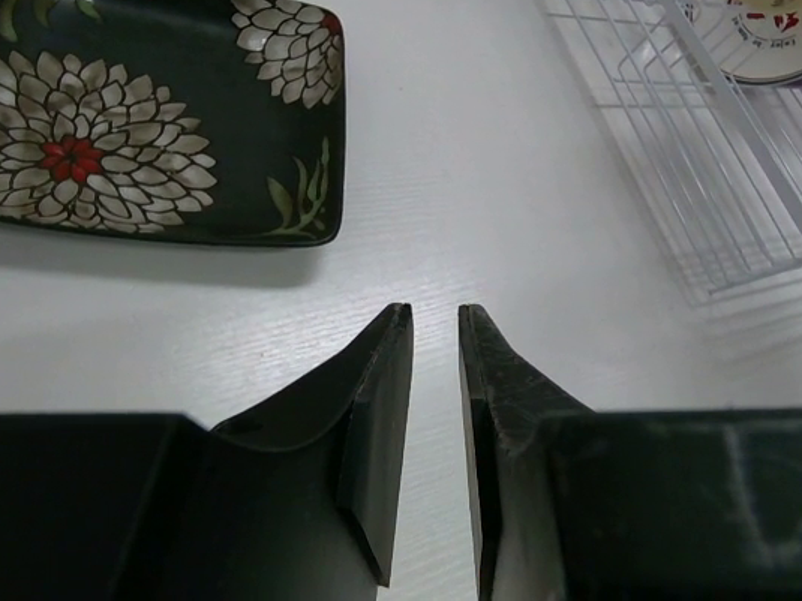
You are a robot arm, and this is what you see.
1. Does the left half of the photo contain less or more of the rack located at 691,182 than the right half?
less
2. If you covered the left half of this photo with your hand, would most of the rack located at 691,182 still be visible?
yes
